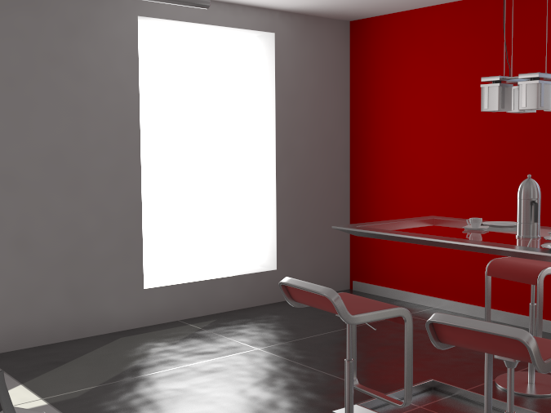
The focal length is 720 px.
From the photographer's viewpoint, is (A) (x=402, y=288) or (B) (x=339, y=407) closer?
(B) (x=339, y=407)

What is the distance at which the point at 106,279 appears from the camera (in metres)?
5.57

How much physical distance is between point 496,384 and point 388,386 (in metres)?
0.64

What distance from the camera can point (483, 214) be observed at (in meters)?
5.77

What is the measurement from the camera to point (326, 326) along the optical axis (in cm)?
568

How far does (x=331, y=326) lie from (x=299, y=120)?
197 centimetres

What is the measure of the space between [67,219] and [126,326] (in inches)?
38.0

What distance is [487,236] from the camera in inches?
129

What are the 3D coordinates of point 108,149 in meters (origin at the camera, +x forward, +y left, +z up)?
(5.51, 1.24, 0.42)

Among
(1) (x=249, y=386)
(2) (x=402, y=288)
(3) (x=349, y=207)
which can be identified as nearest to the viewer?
(1) (x=249, y=386)

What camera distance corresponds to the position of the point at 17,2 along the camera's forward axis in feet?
16.6

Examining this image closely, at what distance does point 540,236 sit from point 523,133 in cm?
242

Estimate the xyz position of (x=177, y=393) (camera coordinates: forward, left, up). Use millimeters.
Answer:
(4221, 558, -1075)

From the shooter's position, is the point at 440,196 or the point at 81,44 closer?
the point at 81,44

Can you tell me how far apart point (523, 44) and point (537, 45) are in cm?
12

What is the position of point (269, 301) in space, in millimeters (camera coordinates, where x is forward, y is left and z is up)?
(6522, 48, -852)

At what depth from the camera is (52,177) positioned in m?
5.28

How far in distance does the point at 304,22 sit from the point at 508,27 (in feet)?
6.25

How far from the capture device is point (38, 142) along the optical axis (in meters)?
5.20

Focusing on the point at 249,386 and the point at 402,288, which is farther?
the point at 402,288

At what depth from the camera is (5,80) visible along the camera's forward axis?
16.5 feet

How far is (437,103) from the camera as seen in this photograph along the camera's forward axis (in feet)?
20.0

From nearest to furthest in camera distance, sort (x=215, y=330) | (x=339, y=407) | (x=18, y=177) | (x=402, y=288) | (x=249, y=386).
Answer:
1. (x=339, y=407)
2. (x=249, y=386)
3. (x=18, y=177)
4. (x=215, y=330)
5. (x=402, y=288)
